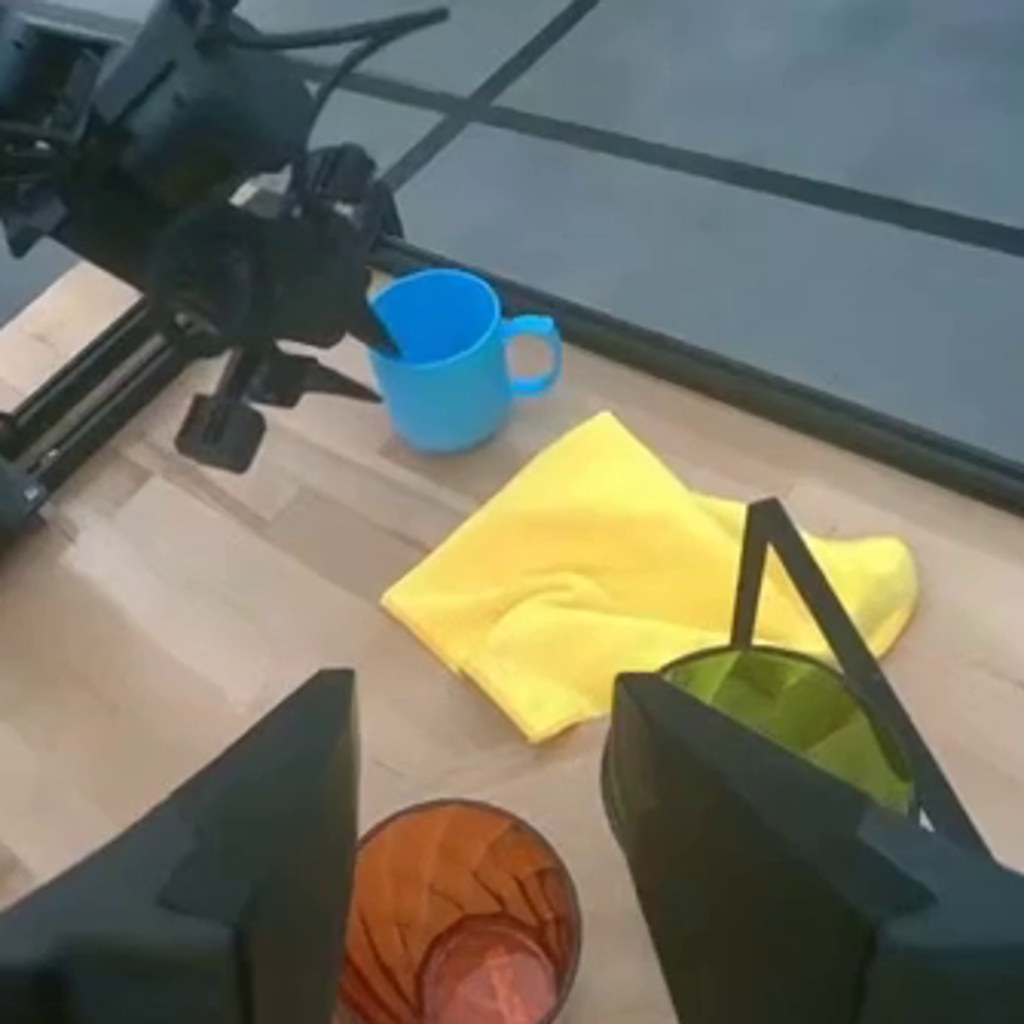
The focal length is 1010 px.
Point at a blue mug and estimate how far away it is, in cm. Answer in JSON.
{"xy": [453, 383], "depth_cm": 60.9}
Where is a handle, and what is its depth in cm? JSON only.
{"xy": [527, 325], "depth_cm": 65.0}
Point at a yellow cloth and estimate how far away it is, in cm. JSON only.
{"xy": [576, 585], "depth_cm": 56.5}
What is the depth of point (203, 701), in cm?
60.1
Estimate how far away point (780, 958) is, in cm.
6.9
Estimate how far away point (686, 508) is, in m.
0.569
